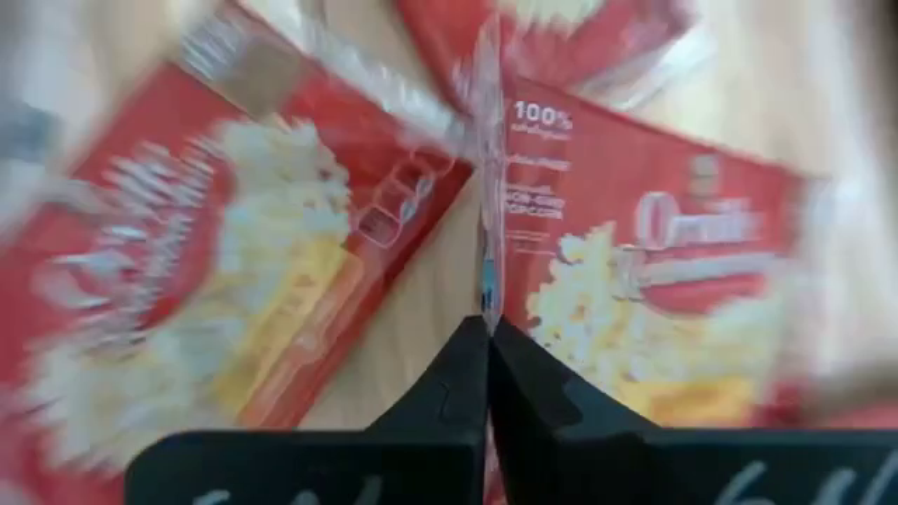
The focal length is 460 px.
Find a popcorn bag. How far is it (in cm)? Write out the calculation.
Pixel: (201, 264)
Endpoints: (70, 178), (327, 375)
Apparent span = √((327 − 70)² + (375 − 178)²) = 324 px
Real span ≈ 11.2 cm
Distance = focal length × real span ÷ apparent span = 460 × 11.2 ÷ 324 = 15.9 cm
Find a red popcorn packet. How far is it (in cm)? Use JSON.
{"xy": [575, 39], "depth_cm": 18.6}
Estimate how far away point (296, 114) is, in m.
0.168
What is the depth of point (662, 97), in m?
0.195
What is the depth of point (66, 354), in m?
0.150
